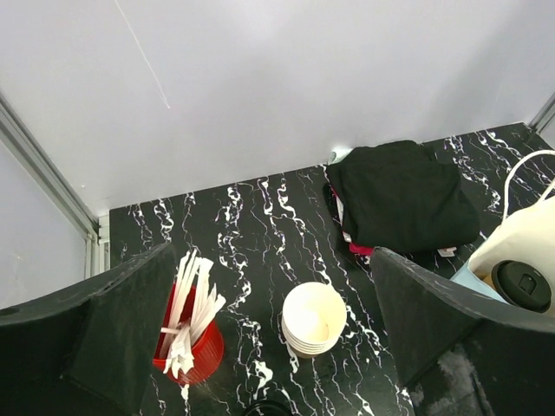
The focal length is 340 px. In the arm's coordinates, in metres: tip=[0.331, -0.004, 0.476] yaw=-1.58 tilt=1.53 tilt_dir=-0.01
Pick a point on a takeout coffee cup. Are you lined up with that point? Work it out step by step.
Takeout coffee cup: at (315, 309)
Going straight down, the gripper lands at: (275, 410)
Gap right in the picture ≈ 0.055 m
Gap up in the picture ≈ 0.106 m
Picture right, in the arm's axes = (cos(yaw), sin(yaw)) = (cos(-1.58), sin(-1.58)) = (-0.009, -1.000)
Picture up, in the arm's axes = (-sin(yaw), cos(yaw)) = (1.000, -0.009)
Move = gap right · picture right + gap up · picture up = 0.055 · (-0.009, -1.000) + 0.106 · (1.000, -0.009) = (0.106, -0.056) m
Target = tip + move = (0.331, -0.004) + (0.106, -0.056) = (0.437, -0.060) m
Distance to move = √(0.106² + (-0.056)²) = 0.120 m
Lined up (within 0.02 m)? 0.120 ≥ 0.02, so no
